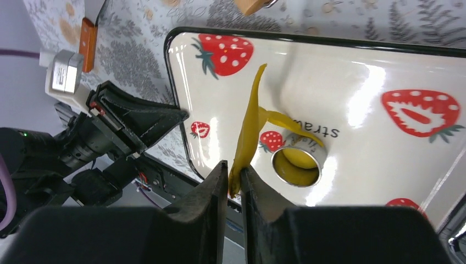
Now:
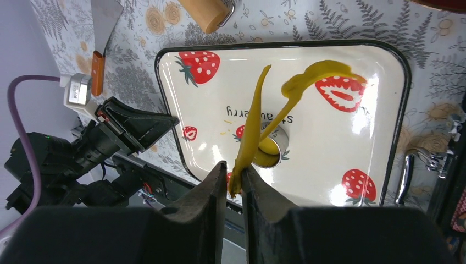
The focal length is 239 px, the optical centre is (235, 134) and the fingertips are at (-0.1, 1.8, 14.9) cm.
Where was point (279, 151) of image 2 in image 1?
[318, 168]
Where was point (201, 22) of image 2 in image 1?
[241, 1]
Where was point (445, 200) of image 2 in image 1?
out of view
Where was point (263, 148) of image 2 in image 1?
[292, 160]
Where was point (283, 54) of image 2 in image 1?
[344, 54]
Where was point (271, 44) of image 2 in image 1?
[330, 40]
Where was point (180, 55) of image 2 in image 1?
[200, 37]
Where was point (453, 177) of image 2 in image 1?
out of view
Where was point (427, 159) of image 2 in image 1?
out of view
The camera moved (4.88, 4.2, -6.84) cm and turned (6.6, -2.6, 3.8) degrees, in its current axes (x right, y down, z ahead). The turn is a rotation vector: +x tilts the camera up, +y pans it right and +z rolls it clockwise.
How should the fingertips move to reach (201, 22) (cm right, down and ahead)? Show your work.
In image 1: (241, 1)
Lens distortion: small
Corrected for the turn = (241, 1) rotated by (-6.6, 2.6, -3.8) degrees = (244, 34)
Parallax in x = 244 − 201 = 43 px
Pixels from centre = 244 − 235 = 9 px
Depth = (focal length × move right − pixels from centre × move ahead) / parallax = (239 × 4.88 − 9 × (-6.84)) / 43 = (1166.32 − (-61.56)) / 43 = 1227.88 / 43 = 28.6 cm
Right of the camera = (x − centre x) × depth / focal length = (201 − 235) × 28.6 / 239 = -4.1 cm
Down from the camera = (y − centre y) × depth / focal length = (22 − 134) × 28.6 / 239 = -13.4 cm
From the fingertips = (right, down, depth) − fingertips = (-4.1, -13.4, 28.6) − (-0.1, 1.8, 14.9) = (-4.0, -15.2, 13.7) cm
Between the fingers? no
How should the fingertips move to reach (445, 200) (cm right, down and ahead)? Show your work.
In image 1: out of view, so can't triangulate
Depth by eye ≈ 24.0 cm
Right of the camera ≈ 21.5 cm
Down from the camera ≈ 6.7 cm
From the fingertips = (right, down, depth) − fingertips = (21.5, 6.7, 24.0) − (-0.1, 1.8, 14.9) = (21.6, 4.9, 9.1) cm
Between the fingers? no
